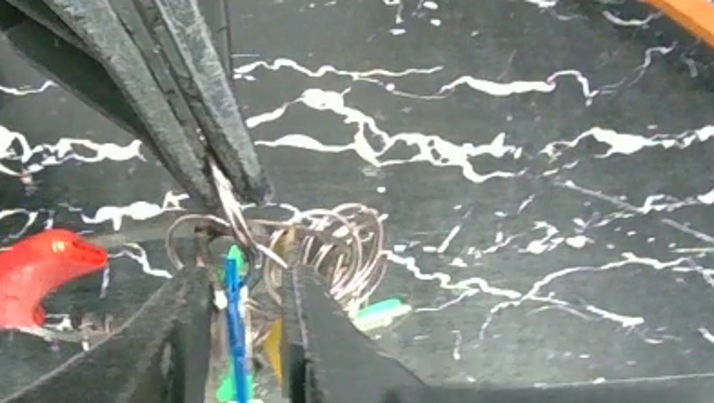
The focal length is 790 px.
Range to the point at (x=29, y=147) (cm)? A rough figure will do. 37 centimeters
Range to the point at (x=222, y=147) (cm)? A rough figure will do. 14 centimeters
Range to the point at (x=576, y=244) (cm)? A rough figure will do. 41 centimeters
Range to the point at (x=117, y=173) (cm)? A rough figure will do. 37 centimeters
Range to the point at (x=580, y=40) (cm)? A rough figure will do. 46 centimeters
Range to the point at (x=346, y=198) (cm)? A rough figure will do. 39 centimeters
